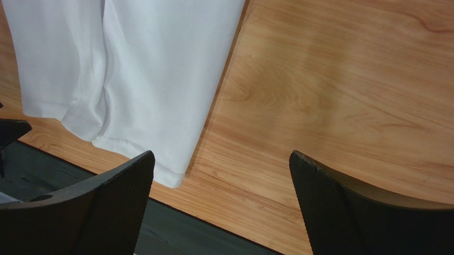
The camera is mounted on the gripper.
Left or right: where is the white cloth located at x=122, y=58 relative to the jaws?
left
I need the approach-axis distance from the fingertips to the white cloth. (Unit: m) Digits only.
0.101
